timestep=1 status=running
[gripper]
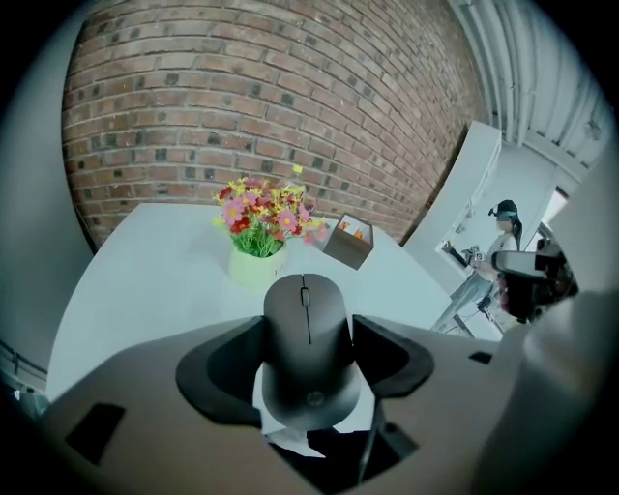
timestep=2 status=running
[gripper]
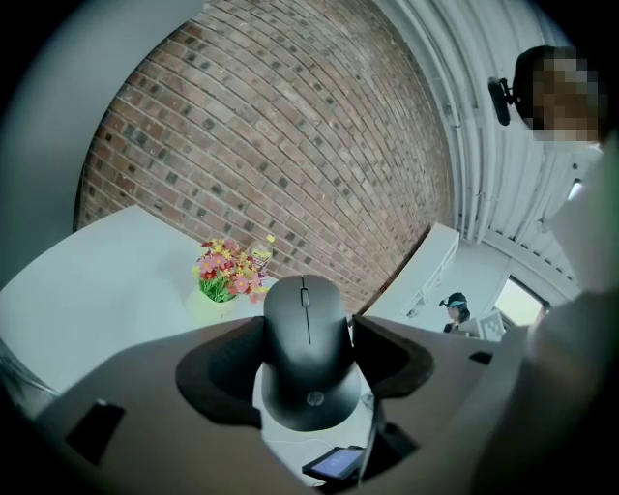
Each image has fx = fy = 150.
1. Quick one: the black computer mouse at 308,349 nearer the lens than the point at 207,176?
Yep
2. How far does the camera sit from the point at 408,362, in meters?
0.044
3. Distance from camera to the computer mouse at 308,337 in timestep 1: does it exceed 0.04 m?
Yep
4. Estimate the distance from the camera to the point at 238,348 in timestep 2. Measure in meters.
0.061
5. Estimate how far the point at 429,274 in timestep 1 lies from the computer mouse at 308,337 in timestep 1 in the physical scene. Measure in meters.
1.449
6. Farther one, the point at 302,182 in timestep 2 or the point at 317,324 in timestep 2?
point at 302,182 in timestep 2
